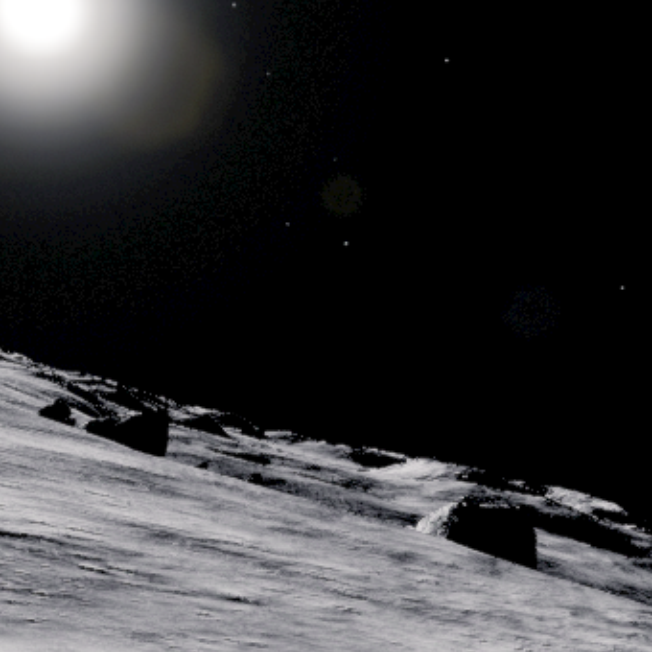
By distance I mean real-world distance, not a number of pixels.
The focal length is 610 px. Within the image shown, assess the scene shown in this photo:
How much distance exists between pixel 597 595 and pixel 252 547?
31276 millimetres

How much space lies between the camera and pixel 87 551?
2092 cm

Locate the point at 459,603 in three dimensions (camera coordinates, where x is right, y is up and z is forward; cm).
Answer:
(647, -1261, 2945)

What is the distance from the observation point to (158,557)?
22.8 meters

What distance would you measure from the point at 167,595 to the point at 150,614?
233cm

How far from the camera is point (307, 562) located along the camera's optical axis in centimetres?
3020

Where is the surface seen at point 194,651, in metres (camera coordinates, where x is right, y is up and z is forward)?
(-2.35, -6.28, 13.60)

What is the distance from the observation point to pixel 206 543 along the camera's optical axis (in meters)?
28.4

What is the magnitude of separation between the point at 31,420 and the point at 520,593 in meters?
56.4

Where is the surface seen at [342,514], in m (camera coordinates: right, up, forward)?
(2.30, -17.45, 60.98)

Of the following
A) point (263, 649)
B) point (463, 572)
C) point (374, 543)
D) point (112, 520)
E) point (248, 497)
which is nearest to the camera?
point (263, 649)

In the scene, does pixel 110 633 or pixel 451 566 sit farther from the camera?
pixel 451 566

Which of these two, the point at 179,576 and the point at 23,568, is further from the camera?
the point at 179,576

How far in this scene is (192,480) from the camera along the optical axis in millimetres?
57980

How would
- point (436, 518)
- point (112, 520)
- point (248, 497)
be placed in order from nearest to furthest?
point (112, 520) → point (248, 497) → point (436, 518)

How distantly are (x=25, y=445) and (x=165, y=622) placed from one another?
130ft

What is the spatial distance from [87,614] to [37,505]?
14.6 meters

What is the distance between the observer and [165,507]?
37.9m

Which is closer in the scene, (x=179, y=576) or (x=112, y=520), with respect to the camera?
(x=179, y=576)

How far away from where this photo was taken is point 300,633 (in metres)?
17.2

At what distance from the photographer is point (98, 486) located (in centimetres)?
3947

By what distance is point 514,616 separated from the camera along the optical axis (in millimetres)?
29543

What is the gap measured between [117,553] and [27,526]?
3181 millimetres
